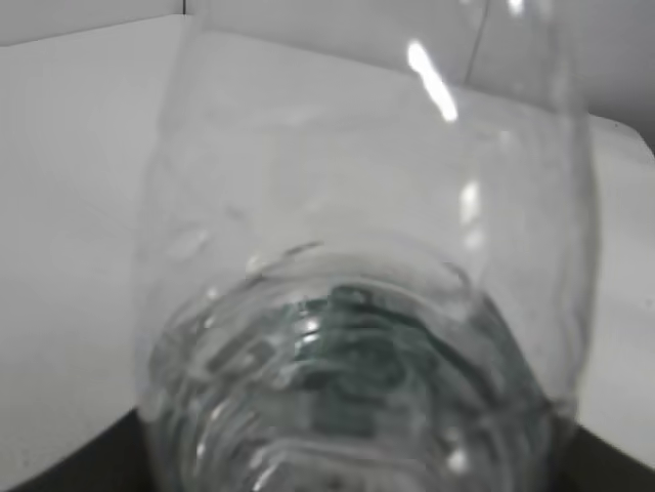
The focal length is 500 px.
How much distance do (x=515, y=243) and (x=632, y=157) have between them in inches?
10.24

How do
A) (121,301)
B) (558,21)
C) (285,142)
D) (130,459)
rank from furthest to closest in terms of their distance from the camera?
(558,21) → (285,142) → (121,301) → (130,459)

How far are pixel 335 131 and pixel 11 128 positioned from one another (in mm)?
219

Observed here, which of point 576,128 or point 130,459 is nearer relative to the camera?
point 130,459

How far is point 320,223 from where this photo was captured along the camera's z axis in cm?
28.6

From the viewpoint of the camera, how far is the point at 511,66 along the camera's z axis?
57.6 centimetres

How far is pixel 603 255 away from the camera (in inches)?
12.07

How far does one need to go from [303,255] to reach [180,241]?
6.2 cm

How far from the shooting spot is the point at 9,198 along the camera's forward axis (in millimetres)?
259

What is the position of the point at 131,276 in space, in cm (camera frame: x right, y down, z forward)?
(-8.7, 2.1, 22.4)

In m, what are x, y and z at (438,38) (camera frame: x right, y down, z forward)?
(0.123, -0.212, 0.564)

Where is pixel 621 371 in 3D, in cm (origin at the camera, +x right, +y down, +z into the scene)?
(12.9, 6.2, 22.3)

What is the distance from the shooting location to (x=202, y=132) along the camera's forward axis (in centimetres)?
36.0

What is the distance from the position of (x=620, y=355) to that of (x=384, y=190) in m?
0.159

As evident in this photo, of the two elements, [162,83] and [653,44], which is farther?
[653,44]

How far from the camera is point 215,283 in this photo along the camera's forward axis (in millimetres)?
232

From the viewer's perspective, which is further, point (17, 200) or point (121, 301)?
point (17, 200)

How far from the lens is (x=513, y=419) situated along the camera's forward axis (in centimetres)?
8.6

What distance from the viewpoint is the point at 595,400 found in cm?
20.5

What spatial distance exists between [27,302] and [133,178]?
0.111 m

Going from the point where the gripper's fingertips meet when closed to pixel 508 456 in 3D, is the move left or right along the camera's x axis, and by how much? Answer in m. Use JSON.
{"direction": "right", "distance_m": 0.029}

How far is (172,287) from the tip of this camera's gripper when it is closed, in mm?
126

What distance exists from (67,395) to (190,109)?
264 millimetres

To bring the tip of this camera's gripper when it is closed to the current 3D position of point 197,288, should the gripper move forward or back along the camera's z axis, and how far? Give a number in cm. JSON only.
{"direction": "forward", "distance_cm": 10.6}

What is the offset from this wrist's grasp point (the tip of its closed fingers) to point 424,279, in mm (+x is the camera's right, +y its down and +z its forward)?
(46, -10, 133)

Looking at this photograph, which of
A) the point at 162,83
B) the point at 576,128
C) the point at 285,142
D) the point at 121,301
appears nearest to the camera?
the point at 121,301

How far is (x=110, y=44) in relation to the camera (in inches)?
19.79
